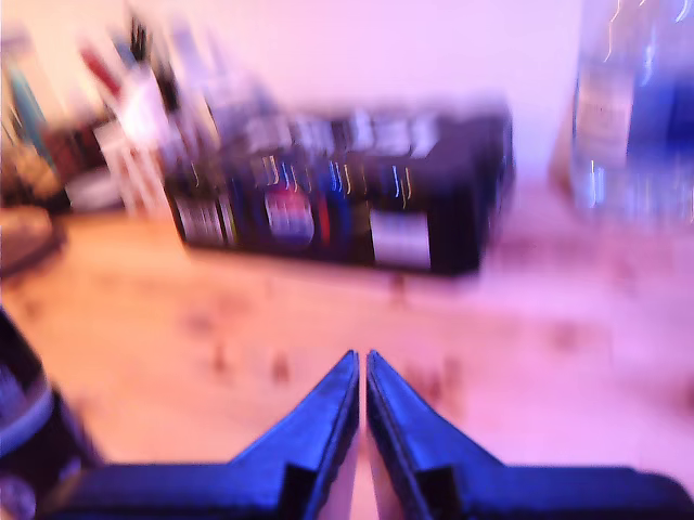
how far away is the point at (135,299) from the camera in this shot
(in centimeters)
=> 55.9 cm.
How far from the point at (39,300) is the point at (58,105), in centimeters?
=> 48.4 cm.
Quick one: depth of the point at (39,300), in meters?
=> 0.593 m.
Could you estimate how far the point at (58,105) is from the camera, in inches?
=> 35.5 in.
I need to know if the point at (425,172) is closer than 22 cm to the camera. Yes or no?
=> No.
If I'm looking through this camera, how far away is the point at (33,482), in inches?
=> 11.3 in.
